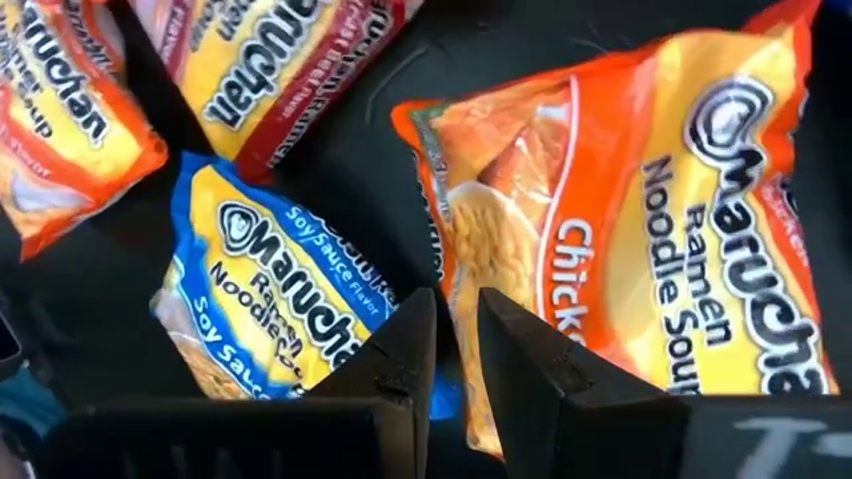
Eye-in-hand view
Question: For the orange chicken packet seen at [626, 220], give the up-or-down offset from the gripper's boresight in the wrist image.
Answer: 17 millimetres up

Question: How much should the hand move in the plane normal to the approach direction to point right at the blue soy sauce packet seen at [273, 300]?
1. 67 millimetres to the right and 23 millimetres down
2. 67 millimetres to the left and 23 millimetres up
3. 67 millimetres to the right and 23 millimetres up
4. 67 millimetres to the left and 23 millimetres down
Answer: 4

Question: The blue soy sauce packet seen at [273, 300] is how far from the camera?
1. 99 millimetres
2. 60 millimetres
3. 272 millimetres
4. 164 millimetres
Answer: 4

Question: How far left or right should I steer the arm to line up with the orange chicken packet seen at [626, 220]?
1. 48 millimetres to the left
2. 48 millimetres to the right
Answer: 2

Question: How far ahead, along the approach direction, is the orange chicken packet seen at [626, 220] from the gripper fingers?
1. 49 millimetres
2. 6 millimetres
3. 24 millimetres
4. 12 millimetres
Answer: 3

